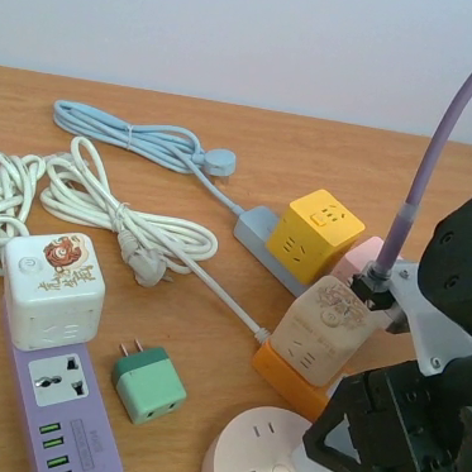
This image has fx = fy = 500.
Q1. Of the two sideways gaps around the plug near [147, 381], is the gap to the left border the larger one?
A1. No.

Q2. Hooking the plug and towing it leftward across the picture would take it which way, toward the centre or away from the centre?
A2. Away from the centre.

